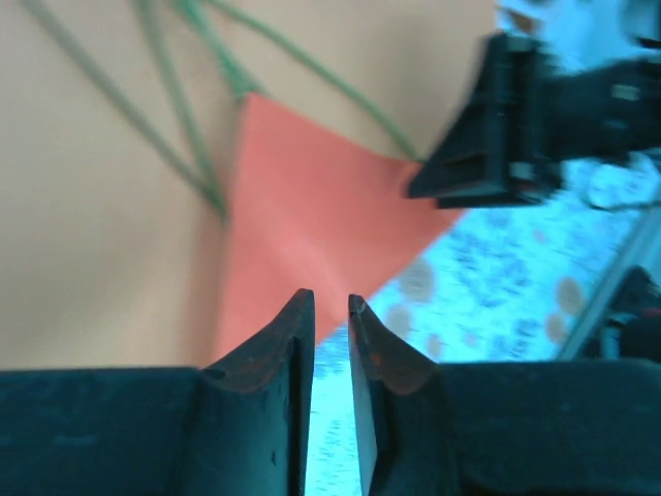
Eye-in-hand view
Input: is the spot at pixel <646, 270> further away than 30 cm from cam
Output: Yep
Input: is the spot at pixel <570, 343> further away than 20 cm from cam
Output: Yep
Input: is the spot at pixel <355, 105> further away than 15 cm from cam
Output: Yep
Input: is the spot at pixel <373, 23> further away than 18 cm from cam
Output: Yep
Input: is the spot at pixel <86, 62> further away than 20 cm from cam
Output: Yep
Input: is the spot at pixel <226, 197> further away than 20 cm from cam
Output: Yep
